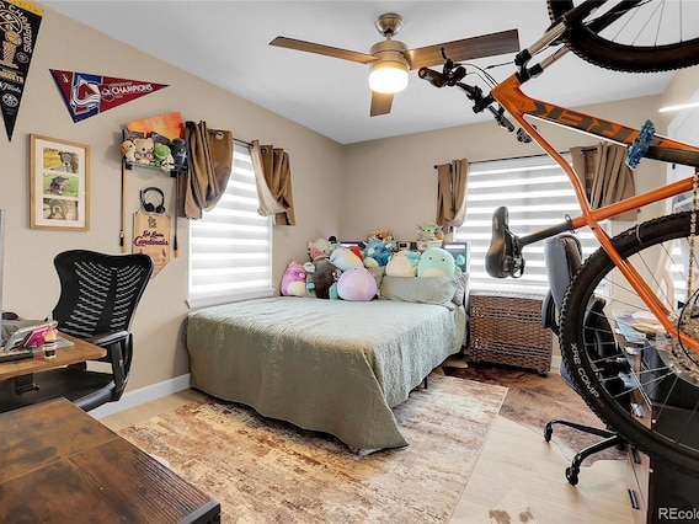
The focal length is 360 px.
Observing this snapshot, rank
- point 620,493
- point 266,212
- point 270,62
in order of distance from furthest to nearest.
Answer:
point 266,212
point 270,62
point 620,493

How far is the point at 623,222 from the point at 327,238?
3.08 meters

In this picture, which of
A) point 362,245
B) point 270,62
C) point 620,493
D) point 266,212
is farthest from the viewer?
point 362,245

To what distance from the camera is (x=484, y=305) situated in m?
3.60

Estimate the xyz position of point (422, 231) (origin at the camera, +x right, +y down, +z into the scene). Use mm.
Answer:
(831, -343, 4055)

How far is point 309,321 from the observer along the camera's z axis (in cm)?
252

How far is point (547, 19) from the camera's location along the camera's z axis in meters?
2.17

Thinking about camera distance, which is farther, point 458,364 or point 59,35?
point 458,364

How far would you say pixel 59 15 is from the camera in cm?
216

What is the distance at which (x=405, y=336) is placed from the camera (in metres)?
2.38

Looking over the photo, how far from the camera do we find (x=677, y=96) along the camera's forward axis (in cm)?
276

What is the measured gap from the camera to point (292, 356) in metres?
2.21

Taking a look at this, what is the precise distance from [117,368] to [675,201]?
11.9ft

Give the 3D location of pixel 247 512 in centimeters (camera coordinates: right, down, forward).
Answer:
(-45, 110, 155)

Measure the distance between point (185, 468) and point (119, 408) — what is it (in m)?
0.99

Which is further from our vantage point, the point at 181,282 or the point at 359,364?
the point at 181,282

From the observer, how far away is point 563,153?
3.52 meters

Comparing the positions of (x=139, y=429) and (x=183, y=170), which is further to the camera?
(x=183, y=170)

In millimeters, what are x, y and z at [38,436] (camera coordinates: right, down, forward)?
(-628, 352, 709)

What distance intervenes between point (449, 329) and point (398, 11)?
8.09ft

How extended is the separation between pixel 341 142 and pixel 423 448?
3829 mm

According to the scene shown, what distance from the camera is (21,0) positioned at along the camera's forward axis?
201 cm

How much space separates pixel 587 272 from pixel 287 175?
3.17m
